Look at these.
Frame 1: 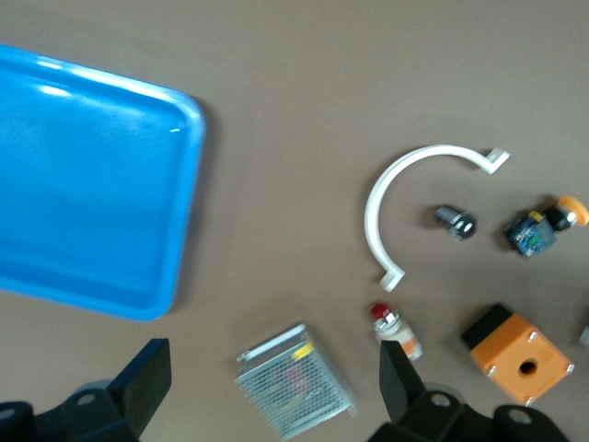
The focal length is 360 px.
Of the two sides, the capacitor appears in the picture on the right.
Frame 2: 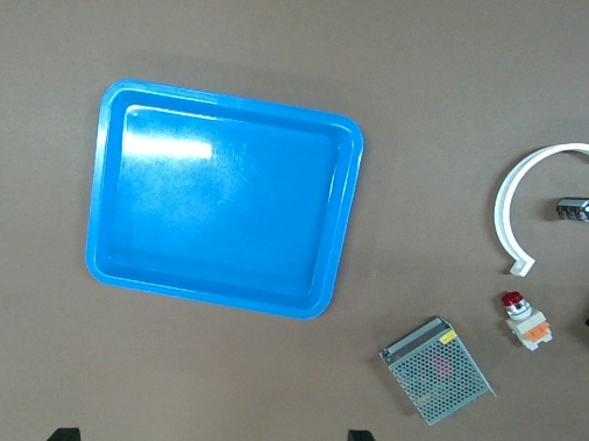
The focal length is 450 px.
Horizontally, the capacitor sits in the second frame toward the right.
